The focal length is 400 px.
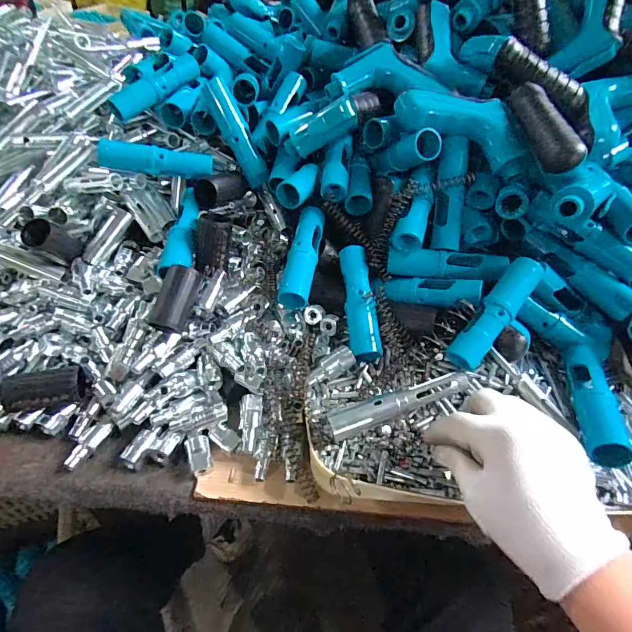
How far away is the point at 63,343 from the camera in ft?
1.38

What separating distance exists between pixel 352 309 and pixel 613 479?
0.28 m

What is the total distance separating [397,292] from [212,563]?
765 millimetres

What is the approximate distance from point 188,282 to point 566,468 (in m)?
0.34

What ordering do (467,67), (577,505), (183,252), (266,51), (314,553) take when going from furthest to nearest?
(314,553), (266,51), (467,67), (183,252), (577,505)

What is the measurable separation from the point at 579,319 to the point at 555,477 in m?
0.23

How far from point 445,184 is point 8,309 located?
51.5cm

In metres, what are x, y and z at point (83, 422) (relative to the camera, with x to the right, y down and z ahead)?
(-0.227, 0.104, 0.391)

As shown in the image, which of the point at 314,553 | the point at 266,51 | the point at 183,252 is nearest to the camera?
the point at 183,252

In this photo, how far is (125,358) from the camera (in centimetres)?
39.5

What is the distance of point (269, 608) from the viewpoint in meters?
0.81

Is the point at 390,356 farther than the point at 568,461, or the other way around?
the point at 390,356

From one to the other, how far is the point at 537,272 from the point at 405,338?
14.1cm

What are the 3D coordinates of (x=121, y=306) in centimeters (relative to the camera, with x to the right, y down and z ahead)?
(-20.9, -1.1, 43.2)

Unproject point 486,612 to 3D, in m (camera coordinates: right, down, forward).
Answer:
(0.199, 0.346, 0.469)

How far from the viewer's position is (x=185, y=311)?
1.265ft

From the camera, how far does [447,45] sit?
0.49 meters

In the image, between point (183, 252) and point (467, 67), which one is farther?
point (467, 67)

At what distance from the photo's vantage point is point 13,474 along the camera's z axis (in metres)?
0.37

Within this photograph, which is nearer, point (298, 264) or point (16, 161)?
point (298, 264)

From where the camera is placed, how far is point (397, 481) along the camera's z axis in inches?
12.99

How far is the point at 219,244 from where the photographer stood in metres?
0.43

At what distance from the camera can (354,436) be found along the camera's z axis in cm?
35.1
